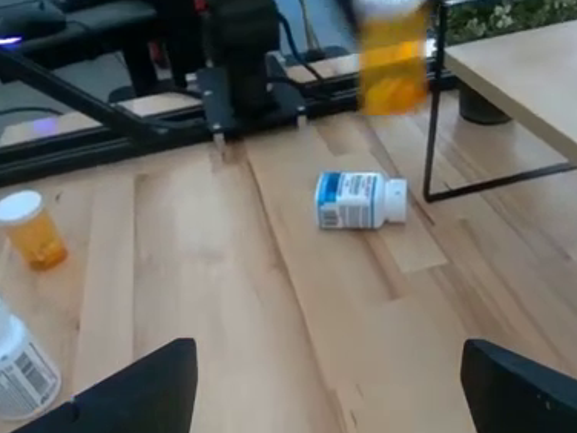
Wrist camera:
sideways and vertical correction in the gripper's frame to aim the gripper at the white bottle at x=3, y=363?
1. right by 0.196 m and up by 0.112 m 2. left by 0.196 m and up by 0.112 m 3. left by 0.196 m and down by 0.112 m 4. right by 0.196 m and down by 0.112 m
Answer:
3
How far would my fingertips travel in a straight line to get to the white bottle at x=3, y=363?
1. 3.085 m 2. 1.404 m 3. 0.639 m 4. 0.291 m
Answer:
4
